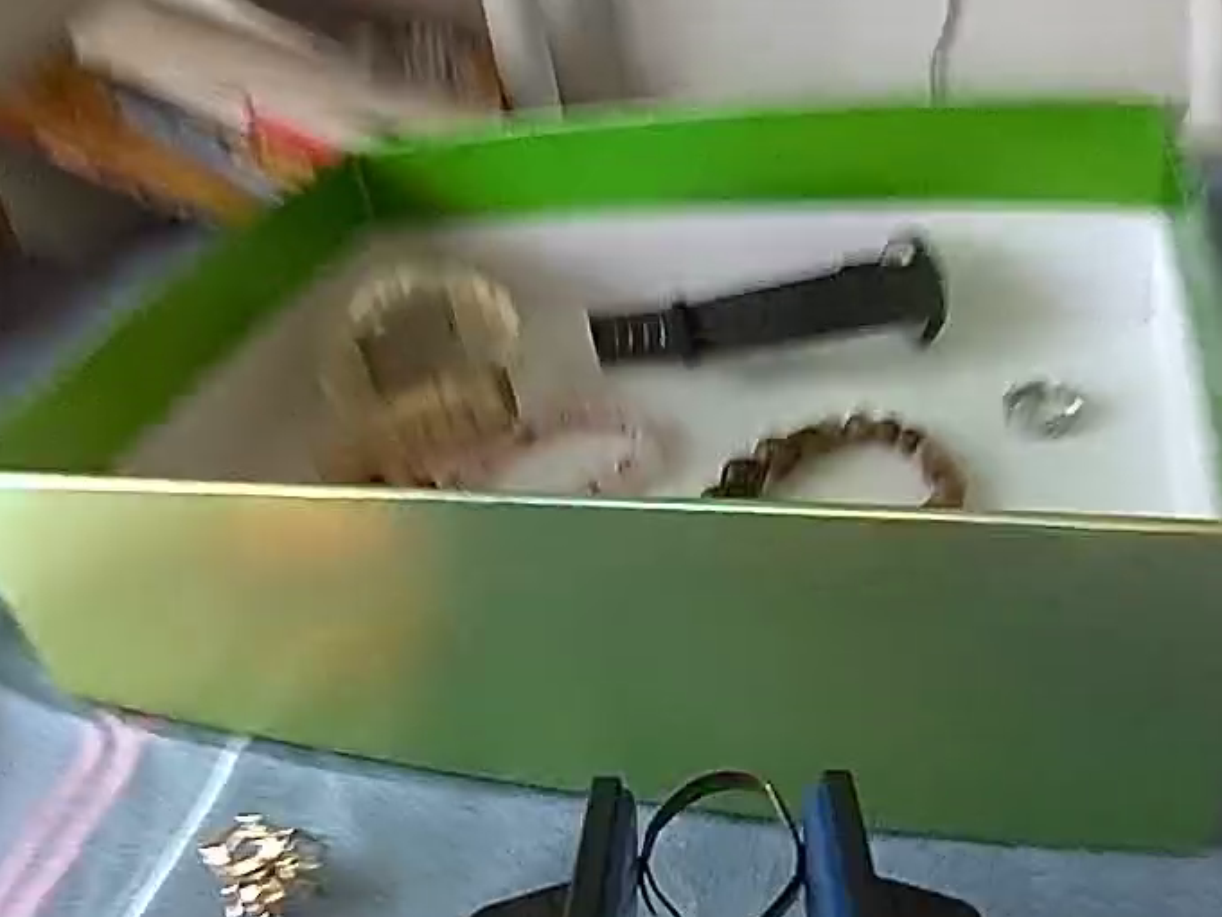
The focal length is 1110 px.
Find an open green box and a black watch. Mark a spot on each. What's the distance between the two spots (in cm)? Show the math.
Open green box: at (638, 621), depth ≈ 17.4 cm
Black watch: at (782, 315), depth ≈ 31.9 cm
Offset in the image plane ≈ 8.2 cm
Depth offset = 31.9 - 17.4 = 14.5 cm
Straight-line distance = √(offset in the image plane² + depth offset²) = √(8.2² + 14.5²) = 16.7 cm
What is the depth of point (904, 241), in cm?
31.7
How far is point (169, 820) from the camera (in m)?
0.221
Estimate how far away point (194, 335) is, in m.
0.297
